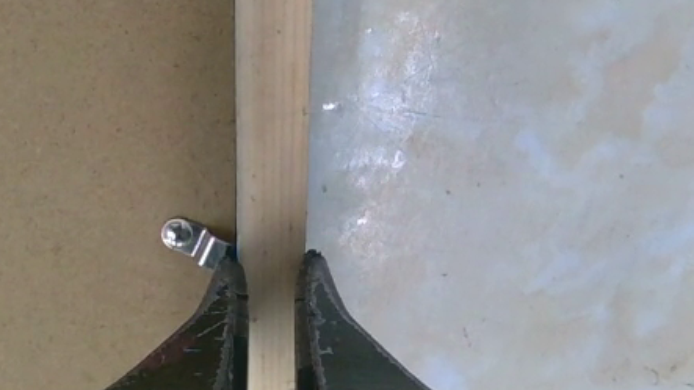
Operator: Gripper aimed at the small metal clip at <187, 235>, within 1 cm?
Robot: No.
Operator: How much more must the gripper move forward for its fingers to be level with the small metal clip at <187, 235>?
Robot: Around 1.0 cm.
